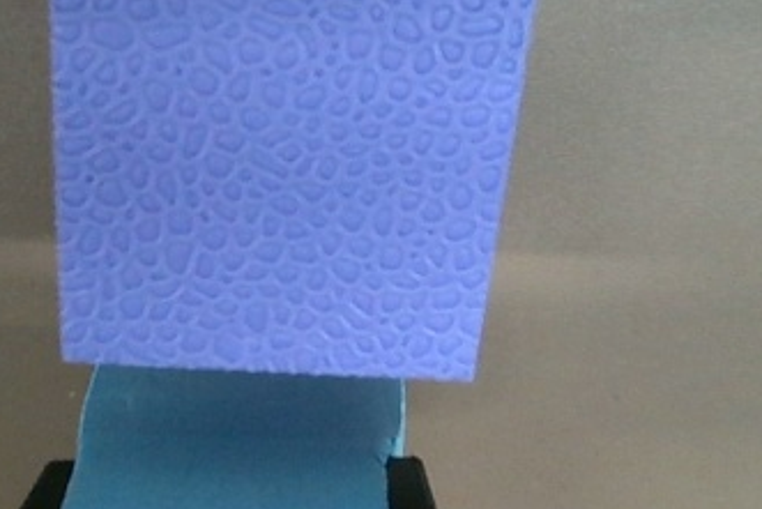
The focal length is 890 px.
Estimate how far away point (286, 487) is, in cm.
14.4
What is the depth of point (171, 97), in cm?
11.1
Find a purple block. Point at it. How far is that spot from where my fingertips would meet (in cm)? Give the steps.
Where the fingertips would meet: pixel (234, 507), depth ≈ 16.4 cm
Purple block: pixel (284, 93), depth ≈ 11.0 cm
Forward = object depth - fingertip depth = 11.0 - 16.4 = -5.4 cm
Right of the fingertips ≈ 1.0 cm
Down from the fingertips ≈ -7.1 cm
Straight-line distance = √(forward² + right² + down²) = √((-5.4)² + 1.0² + (-7.1)²) = 9.0 cm
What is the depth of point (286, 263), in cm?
11.9
